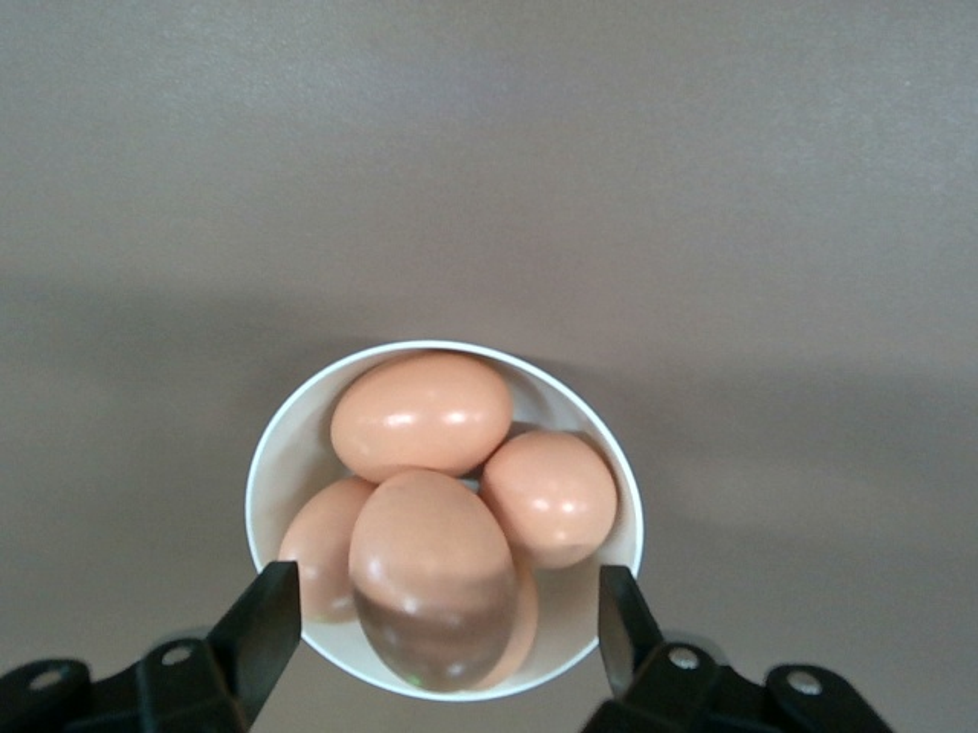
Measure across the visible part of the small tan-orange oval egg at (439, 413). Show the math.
Actual size ≈ 5.5 cm
Edge pixels: (332, 422), (512, 408)
Apparent size = √((512 − 332)² + (422 − 408)²) = 181 px
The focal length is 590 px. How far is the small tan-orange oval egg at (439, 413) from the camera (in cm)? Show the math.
Depth = focal length × actual size ÷ apparent size = 590 × 5.5 ÷ 181 = 17.9 cm
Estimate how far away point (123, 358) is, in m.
0.217
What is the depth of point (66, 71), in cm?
19.3
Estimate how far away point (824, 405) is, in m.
0.200
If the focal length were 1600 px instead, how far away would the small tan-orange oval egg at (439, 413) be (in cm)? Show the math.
Depth = focal length × actual size ÷ apparent size = 1600 × 5.5 ÷ 181 = 48.6 cm
